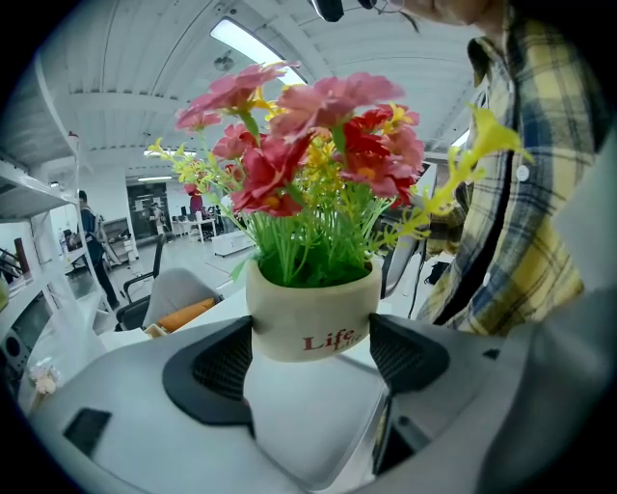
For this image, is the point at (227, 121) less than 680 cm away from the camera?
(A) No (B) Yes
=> (B) Yes
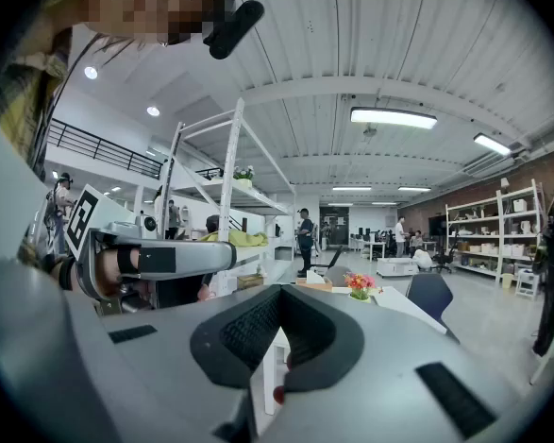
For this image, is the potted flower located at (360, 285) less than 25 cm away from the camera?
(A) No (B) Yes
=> (A) No
